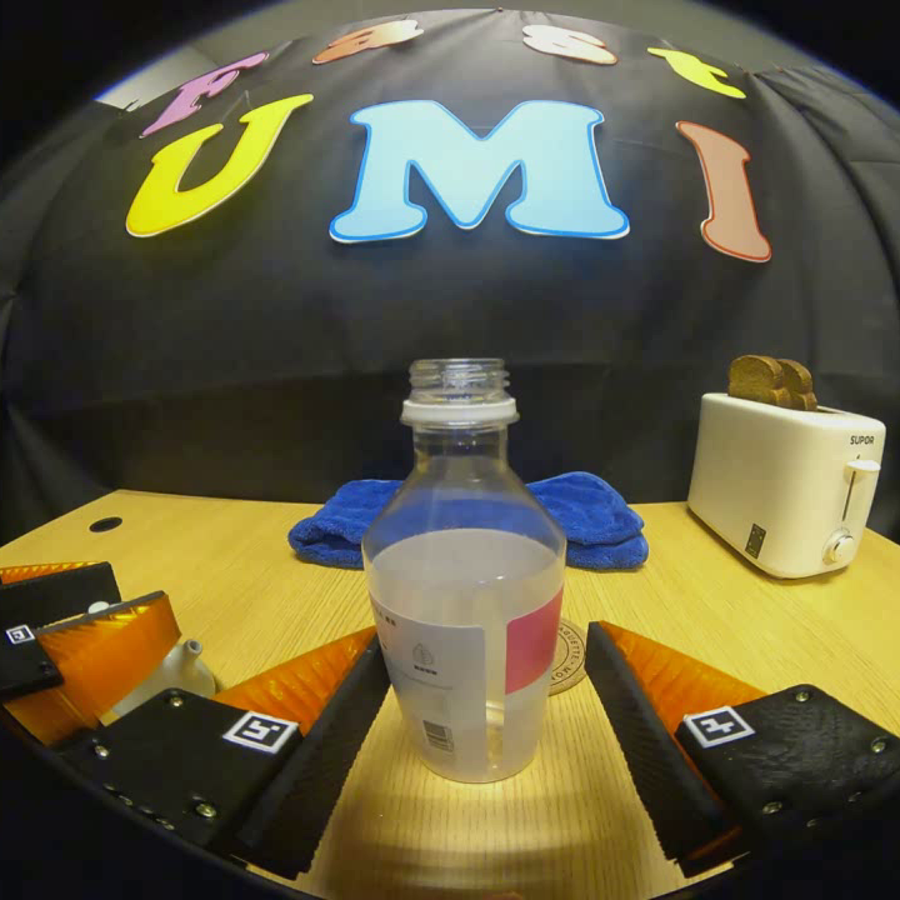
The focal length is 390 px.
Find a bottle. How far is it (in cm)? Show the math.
Position in the image: (463, 545)
Edges: (366, 570), (563, 570)
Size in the image = 563 - 366 = 197 px
True size ≈ 5.1 cm
Distance = focal length × true size / size in the image = 390 × 5.1 / 197 = 10.1 cm
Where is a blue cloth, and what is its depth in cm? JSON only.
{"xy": [601, 526], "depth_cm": 32.6}
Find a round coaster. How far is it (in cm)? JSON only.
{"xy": [568, 673], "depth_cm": 18.9}
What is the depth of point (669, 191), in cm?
35.9
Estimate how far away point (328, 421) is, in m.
0.429
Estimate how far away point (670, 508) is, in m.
0.449
